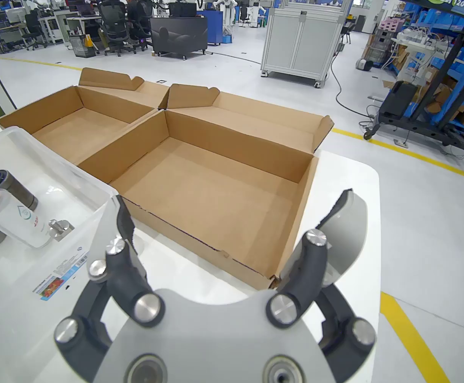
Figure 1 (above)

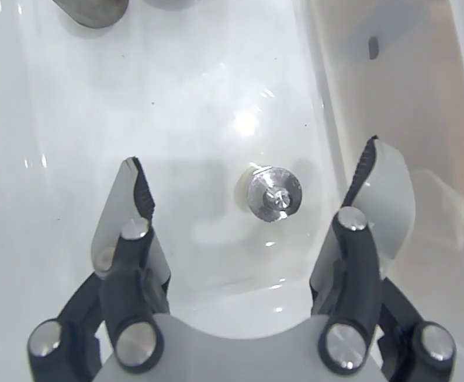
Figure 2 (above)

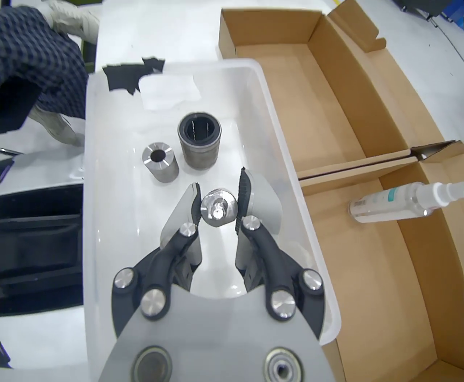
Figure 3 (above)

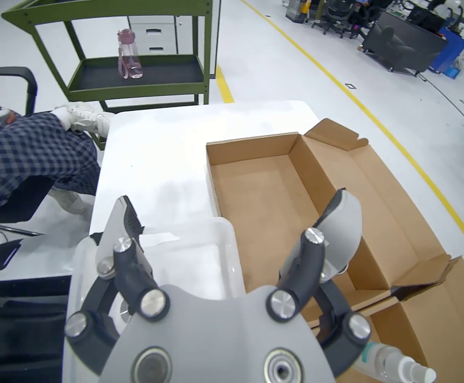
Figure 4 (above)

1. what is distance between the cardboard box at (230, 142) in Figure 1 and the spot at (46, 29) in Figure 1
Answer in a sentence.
The spot at (46, 29) in Figure 1 lies at a distance from the cardboard box at (230, 142) in Figure 1 of about 6.70 meters.
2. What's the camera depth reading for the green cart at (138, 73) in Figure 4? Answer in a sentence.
The green cart at (138, 73) in Figure 4 appears at a camera distance of 0.91 meters.
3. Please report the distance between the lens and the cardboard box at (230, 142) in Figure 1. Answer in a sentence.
The camera sees the cardboard box at (230, 142) in Figure 1 at a depth of 0.36 meters.
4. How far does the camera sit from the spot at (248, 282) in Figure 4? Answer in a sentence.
The camera depth at the spot at (248, 282) in Figure 4 is 0.28 meters.
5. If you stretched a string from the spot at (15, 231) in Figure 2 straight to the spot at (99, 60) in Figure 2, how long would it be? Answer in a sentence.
The distance of the spot at (15, 231) in Figure 2 from the spot at (99, 60) in Figure 2 is about 0.11 meters.
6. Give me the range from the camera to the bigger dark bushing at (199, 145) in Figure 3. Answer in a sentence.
In camera coordinates, the bigger dark bushing at (199, 145) in Figure 3 has a depth of 0.20 meters.
